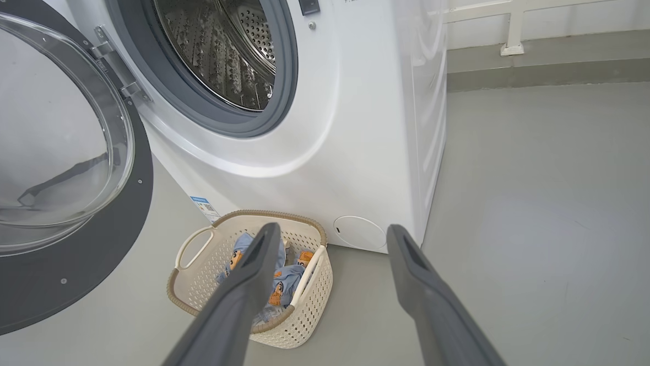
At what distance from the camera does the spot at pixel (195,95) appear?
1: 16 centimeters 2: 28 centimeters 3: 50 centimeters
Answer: 3
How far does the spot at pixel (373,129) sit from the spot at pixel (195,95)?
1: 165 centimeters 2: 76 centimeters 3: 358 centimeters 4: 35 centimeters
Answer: 4
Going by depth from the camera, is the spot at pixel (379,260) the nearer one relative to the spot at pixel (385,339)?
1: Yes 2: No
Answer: 2
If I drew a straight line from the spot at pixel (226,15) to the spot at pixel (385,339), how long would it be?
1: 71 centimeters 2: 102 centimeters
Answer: 1
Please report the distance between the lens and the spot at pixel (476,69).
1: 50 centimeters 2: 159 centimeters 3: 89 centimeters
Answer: 3
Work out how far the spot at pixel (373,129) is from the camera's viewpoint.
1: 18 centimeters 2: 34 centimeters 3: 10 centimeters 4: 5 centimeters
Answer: 2
